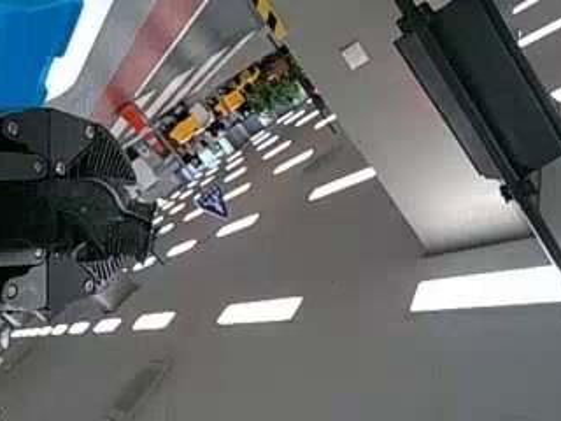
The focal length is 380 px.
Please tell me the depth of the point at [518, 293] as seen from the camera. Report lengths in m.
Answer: I'd estimate 2.118 m.
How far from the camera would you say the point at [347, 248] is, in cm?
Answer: Its depth is about 375.2 cm.
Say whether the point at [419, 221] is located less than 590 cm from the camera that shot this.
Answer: Yes
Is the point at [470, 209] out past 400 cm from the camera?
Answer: No
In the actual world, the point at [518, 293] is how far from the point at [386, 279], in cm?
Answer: approx 97.1 cm
